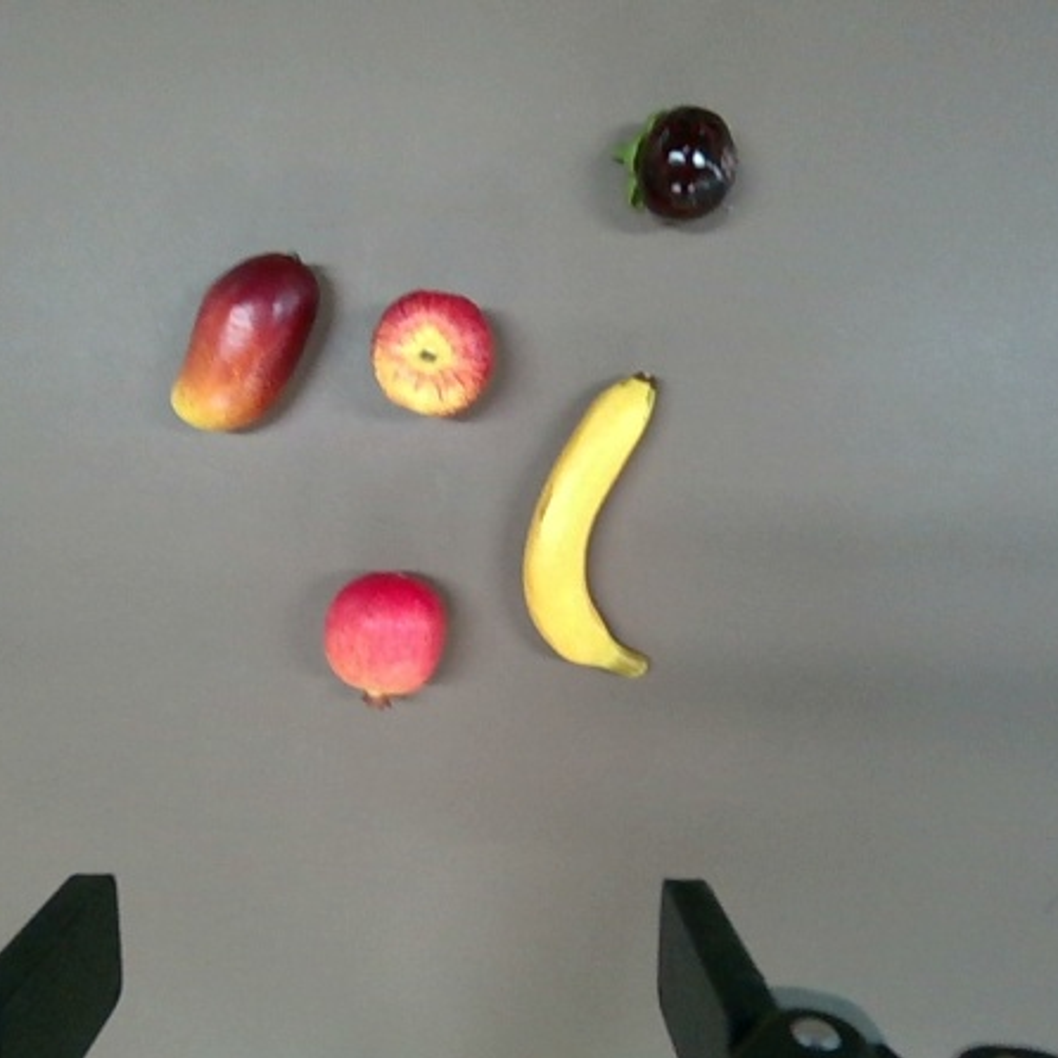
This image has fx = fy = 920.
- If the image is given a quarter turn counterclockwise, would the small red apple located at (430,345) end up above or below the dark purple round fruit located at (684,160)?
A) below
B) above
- A
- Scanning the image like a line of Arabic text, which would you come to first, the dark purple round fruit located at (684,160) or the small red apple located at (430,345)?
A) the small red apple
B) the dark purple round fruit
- B
